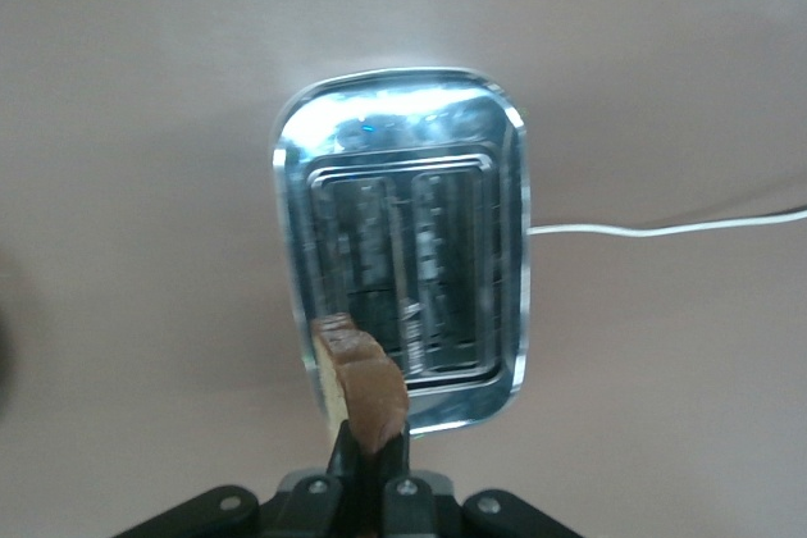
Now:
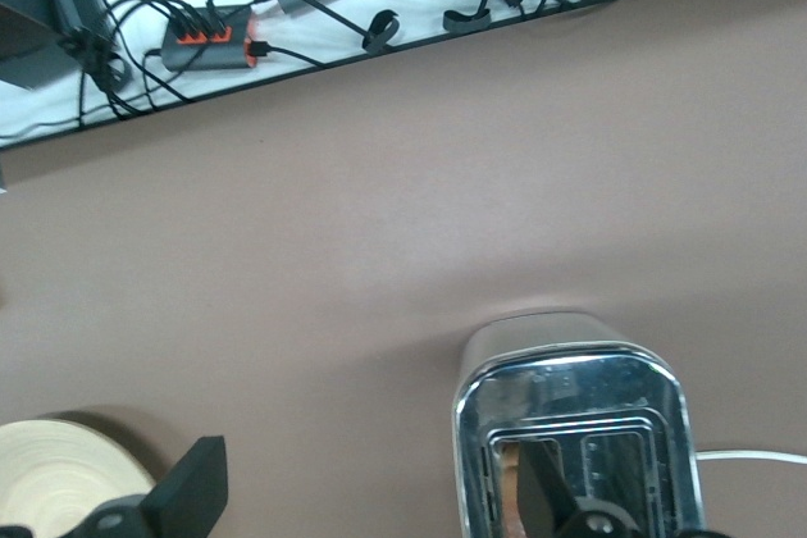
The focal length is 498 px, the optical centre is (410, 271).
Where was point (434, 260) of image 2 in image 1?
[269, 1]
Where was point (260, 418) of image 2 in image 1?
[64, 196]
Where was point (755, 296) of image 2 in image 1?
[609, 69]
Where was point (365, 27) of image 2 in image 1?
out of view
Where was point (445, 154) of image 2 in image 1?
out of view
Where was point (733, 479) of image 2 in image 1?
[562, 251]
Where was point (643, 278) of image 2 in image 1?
[504, 41]
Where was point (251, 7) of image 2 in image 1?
out of view
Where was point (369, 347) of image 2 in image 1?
[194, 110]
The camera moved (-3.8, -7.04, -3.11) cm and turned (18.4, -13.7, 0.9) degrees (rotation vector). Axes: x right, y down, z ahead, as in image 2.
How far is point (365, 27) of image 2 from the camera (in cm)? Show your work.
Match in image 1: out of view, so can't triangulate
Depth by eye ≈ 51.2 cm
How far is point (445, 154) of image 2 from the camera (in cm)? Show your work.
Match in image 1: out of view, so can't triangulate
Depth by eye ≈ 50.6 cm
